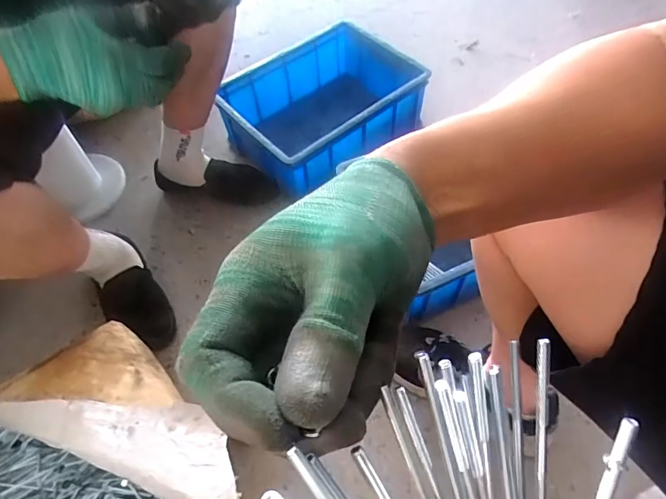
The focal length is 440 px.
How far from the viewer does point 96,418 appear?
587 mm

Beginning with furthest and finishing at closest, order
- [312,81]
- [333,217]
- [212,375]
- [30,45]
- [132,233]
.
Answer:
[312,81] > [132,233] > [30,45] > [333,217] > [212,375]

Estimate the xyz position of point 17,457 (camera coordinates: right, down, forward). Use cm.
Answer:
(-42.1, 27.9, 60.5)

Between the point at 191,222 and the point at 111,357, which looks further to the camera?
the point at 191,222

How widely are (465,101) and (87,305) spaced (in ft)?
3.685

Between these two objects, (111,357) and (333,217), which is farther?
(111,357)

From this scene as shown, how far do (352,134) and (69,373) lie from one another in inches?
25.01

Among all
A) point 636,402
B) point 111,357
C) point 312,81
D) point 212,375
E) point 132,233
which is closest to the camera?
point 212,375

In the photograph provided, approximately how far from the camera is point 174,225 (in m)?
0.970

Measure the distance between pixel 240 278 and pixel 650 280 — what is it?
319 mm

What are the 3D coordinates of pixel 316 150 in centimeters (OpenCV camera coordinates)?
(-3.1, -19.1, 85.1)

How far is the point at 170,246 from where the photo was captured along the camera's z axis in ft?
3.087

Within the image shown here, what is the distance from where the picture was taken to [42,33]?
1.325ft

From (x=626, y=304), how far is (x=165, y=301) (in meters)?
0.732

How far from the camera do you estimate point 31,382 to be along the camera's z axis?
650 millimetres

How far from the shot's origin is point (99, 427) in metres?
0.578

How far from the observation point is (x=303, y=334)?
16.2 cm

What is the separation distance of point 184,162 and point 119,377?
0.439 m

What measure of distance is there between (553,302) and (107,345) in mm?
641

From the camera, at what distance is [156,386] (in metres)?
0.669

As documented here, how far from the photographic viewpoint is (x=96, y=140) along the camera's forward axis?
116.5 cm

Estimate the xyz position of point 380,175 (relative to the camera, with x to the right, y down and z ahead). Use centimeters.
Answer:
(2.3, -3.5, 20.7)
